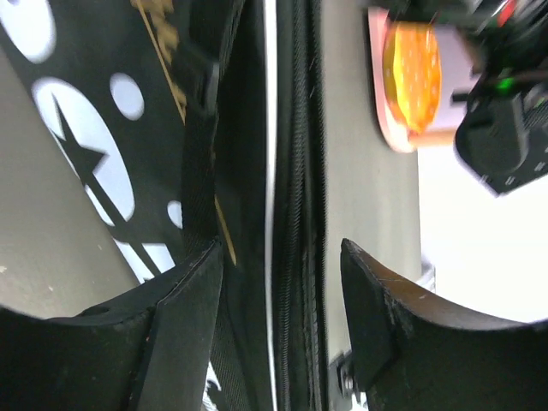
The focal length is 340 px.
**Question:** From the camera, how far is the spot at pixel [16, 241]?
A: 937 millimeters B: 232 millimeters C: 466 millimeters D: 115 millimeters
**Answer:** B

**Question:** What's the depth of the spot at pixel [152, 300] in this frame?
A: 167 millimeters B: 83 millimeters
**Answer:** B

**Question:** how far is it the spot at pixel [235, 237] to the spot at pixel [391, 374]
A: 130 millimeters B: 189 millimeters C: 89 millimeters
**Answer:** C

